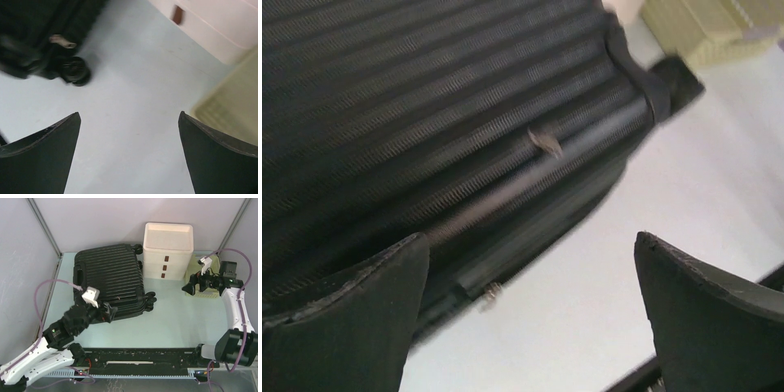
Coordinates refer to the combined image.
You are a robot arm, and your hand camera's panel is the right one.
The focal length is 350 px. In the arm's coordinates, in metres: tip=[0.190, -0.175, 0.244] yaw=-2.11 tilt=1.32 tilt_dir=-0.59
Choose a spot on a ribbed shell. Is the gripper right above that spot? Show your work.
Ribbed shell: pixel (391, 121)
Where the gripper would land: (498, 293)
Offset right in the picture ≈ -0.073 m
Offset up in the picture ≈ 0.072 m
Picture right, in the arm's axes = (cos(yaw), sin(yaw)) = (cos(-2.11), sin(-2.11)) = (-0.513, -0.858)
Picture up, in the arm's axes = (-sin(yaw), cos(yaw)) = (0.858, -0.513)
Move = offset right × picture right + offset up × picture up = -0.073 × (-0.513, -0.858) + 0.072 × (0.858, -0.513) = (0.099, 0.026) m
Goal = tip + move = (0.190, -0.175) + (0.099, 0.026) = (0.289, -0.149) m
Distance to move = √(0.099² + 0.026²) = 0.102 m
Lined up (within 0.02 m)? 0.102 ≥ 0.02, so no
